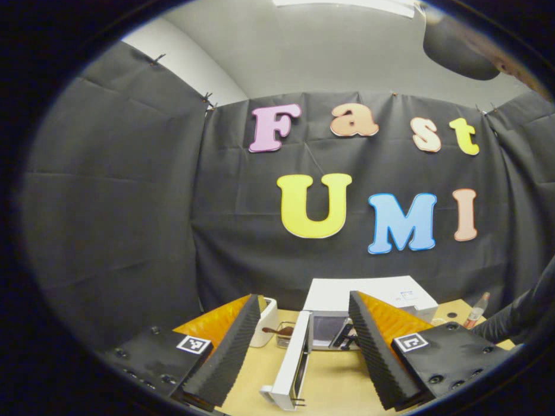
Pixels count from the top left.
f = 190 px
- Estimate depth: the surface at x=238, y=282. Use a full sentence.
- The distance from the camera to the surface at x=238, y=282 is 91.3 cm.
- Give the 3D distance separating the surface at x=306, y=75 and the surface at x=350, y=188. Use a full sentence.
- As the crow flies, the surface at x=306, y=75 to the surface at x=350, y=188 is 201.9 cm.
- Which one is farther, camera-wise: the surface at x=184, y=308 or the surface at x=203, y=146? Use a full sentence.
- Ranking the surface at x=184, y=308 and the surface at x=203, y=146 by depth, the farther comes out as the surface at x=203, y=146.
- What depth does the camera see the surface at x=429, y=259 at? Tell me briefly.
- The surface at x=429, y=259 sits 69.0 cm from the camera.
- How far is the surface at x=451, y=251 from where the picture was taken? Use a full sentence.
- The estimated depth of the surface at x=451, y=251 from the camera is 64.9 cm.
